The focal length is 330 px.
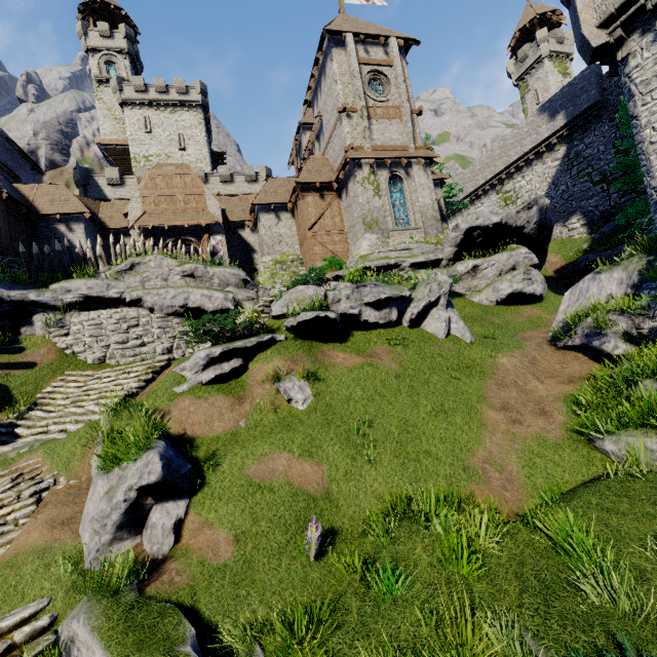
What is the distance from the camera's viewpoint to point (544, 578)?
207 inches

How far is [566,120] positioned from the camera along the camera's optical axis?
2395cm

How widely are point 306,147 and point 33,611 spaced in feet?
105

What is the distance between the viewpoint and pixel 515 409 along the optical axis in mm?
9750

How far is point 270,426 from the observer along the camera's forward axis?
9.13 metres

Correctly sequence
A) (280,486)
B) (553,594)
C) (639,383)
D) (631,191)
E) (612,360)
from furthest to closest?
(631,191) > (612,360) > (639,383) > (280,486) > (553,594)

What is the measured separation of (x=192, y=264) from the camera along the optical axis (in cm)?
1686

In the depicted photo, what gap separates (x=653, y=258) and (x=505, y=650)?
12044 millimetres

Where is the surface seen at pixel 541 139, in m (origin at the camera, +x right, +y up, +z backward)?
(16.80, 14.94, -25.91)

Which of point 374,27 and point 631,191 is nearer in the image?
point 631,191

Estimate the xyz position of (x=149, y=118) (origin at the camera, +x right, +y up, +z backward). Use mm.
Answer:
(-23857, 27959, -43750)

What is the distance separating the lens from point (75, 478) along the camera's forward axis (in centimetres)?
789

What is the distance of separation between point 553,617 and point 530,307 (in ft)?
50.4

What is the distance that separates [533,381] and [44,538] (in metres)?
13.2

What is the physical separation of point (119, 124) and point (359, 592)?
194 feet

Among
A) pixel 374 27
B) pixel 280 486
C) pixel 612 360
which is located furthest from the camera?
pixel 374 27

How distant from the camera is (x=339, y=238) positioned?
966 inches

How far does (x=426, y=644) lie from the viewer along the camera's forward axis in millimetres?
4609

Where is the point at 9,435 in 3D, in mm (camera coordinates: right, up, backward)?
(-10241, -3447, -10555)

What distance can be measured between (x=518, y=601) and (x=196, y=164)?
172 ft

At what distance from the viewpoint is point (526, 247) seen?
18.4 meters

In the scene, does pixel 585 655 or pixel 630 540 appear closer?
pixel 585 655

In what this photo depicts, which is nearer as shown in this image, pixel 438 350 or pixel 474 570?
pixel 474 570
